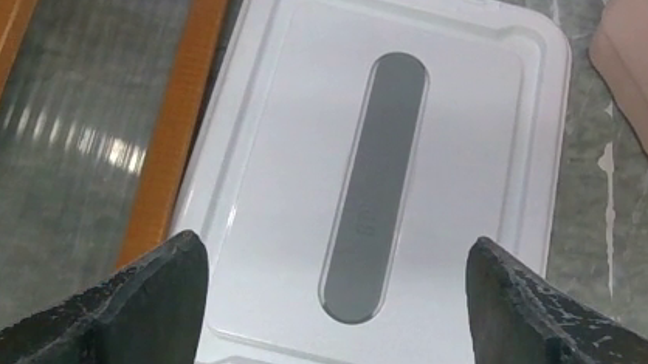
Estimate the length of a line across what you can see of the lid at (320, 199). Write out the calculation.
Real span ≈ 21.2 cm
Endpoints: (189, 167), (546, 256)
Span in pixels = sqrt((546 - 189)^2 + (256 - 167)^2) = 368 px
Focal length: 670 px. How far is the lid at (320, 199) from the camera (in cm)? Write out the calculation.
Distance = focal length * real span / span in pixels = 670 * 21.2 / 368 = 38.6 cm
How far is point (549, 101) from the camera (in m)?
0.430
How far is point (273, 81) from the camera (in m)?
0.409
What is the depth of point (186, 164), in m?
0.388
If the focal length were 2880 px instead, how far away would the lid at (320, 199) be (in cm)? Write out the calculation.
Distance = focal length * real span / span in pixels = 2880 * 21.2 / 368 = 165.9 cm
